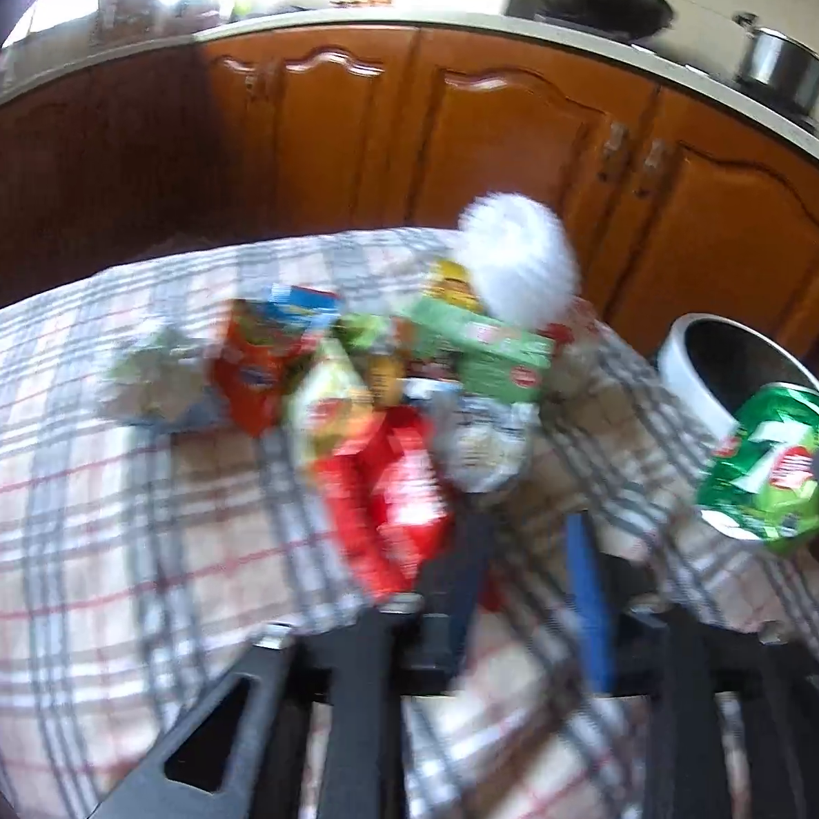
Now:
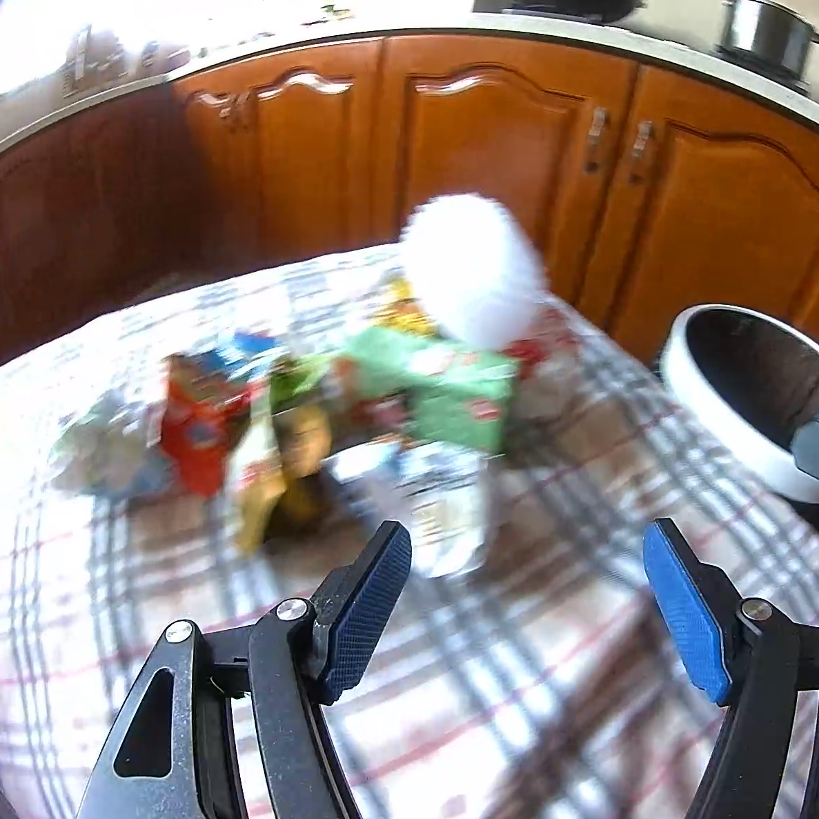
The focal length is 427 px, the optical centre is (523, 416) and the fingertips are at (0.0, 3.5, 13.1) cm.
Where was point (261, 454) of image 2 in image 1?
[340, 393]
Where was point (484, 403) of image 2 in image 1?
[524, 372]
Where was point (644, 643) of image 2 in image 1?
[649, 582]
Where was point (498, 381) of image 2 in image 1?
[539, 354]
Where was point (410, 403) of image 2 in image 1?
[458, 366]
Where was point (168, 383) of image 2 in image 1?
[225, 326]
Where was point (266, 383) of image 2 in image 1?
[325, 335]
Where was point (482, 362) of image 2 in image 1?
[523, 338]
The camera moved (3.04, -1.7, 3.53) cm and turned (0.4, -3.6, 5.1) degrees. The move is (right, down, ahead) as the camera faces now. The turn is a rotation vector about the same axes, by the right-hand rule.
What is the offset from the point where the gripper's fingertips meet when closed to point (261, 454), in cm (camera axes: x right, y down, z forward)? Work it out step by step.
Match in image 1: (340, 393)
Lens distortion: too large to triangulate
Depth ≈ 14.2 cm
Right of the camera ≈ -10.1 cm
Down from the camera ≈ 1.5 cm
From the fingertips = (right, down, depth) - fingertips = (-10.1, 1.5, 14.2) - (0.0, 3.5, 13.1) = (-10.1, -2.0, 1.1) cm
Between the fingers? no
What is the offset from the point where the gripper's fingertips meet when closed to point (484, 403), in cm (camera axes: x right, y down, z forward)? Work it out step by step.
Match in image 1: (524, 372)
Lens distortion: small
Without the rotation = (524, 372) rotated by (-0.4, 3.6, -5.1) degrees = (547, 374)
Disparity in x = 547 - 484 = 63 px
Pixels from centre = 547 - 523 = 24 px
Depth = (focal length * move right - pixels from centre * move ahead) / disparity = (427 * 3.04 - 24 * 3.53) / 63 = (1298.08 - 84.72) / 63 = 1213.36 / 63 = 19.3 cm
Right of the camera = (x - centre x) * depth / focal length = (484 - 523) * 19.3 / 427 = -1.8 cm
Down from the camera = (y - centre y) * depth / focal length = (403 - 416) * 19.3 / 427 = -0.6 cm
From the fingertips = (right, down, depth) - fingertips = (-1.8, -0.6, 19.3) - (0.0, 3.5, 13.1) = (-1.8, -4.1, 6.2) cm
Between the fingers? no
